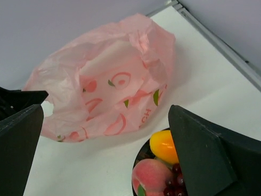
The peach at (152, 178) lies to the gripper's right.
The depth of the peach at (152, 178) is 0.372 m.
